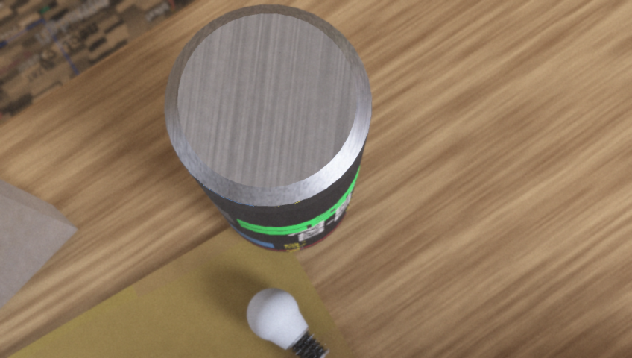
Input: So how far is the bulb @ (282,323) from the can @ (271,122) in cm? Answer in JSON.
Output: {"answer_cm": 12.6}
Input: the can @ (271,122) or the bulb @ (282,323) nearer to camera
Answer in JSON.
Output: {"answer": "can"}
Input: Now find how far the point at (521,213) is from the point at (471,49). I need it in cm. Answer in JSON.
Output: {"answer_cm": 7.0}
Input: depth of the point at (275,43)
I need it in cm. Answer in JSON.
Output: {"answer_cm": 23.0}
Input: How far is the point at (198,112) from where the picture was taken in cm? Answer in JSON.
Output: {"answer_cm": 22.7}
